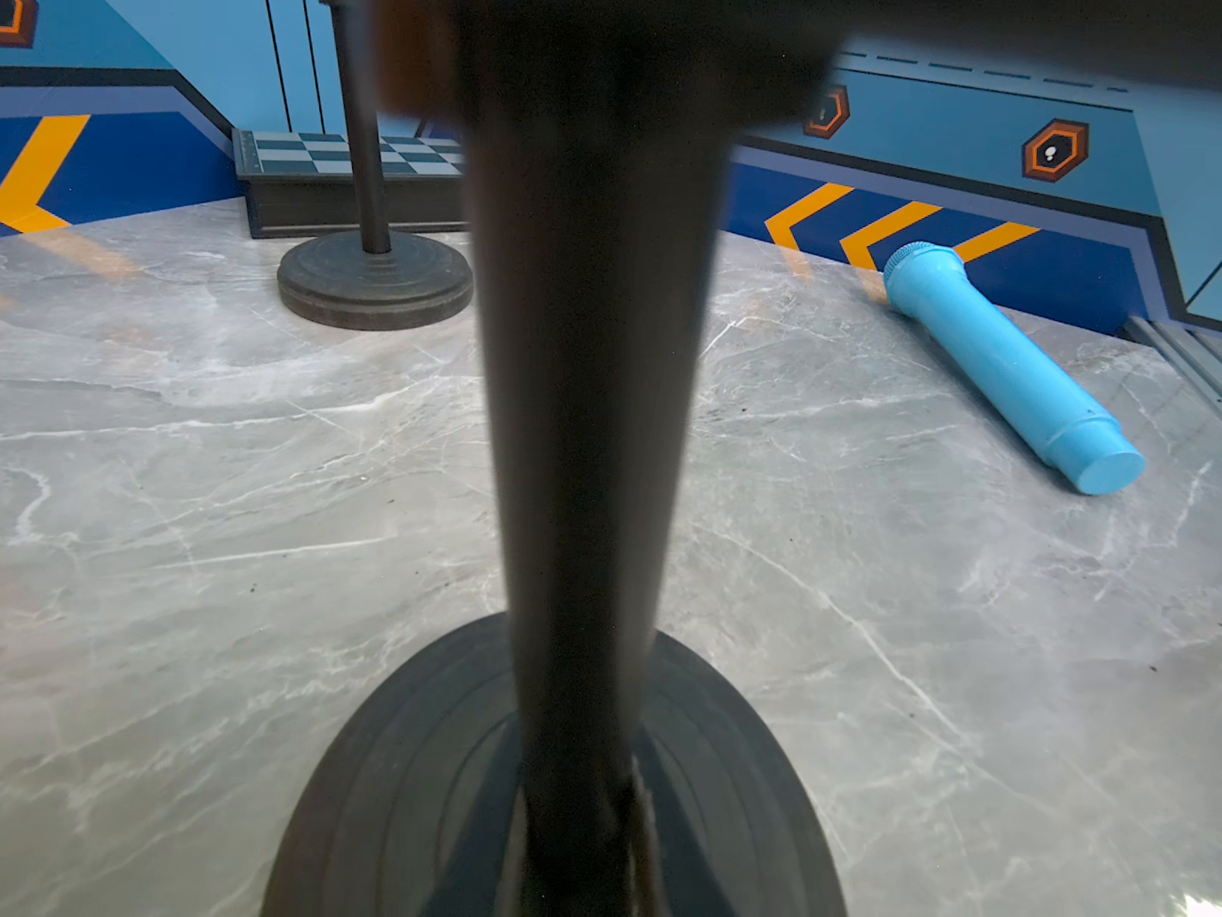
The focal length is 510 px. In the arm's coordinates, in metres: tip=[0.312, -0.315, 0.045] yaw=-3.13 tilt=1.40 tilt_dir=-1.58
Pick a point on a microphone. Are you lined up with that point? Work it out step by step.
Microphone: at (1003, 365)
Going straight down, the gripper lands at: (580, 740)
Error right in the image ≈ 0.242 m
Error up in the image ≈ 0.210 m
Image right, in the arm's axes = (cos(yaw), sin(yaw)) = (cos(-3.13), sin(-3.13)) = (-1.000, -0.012)
Image up, in the arm's axes = (-sin(yaw), cos(yaw)) = (0.012, -1.000)
Move = error right × image right + error up × image up = 0.242 × (-1.000, -0.012) + 0.210 × (0.012, -1.000) = (-0.239, -0.213) m
New position = tip + move = (0.312, -0.315) + (-0.239, -0.213) = (0.073, -0.528) m
Length of the move = √((-0.239)² + (-0.213)²) = 0.320 m
Lined up (within 0.02 m)? 0.320 ≥ 0.02, so no
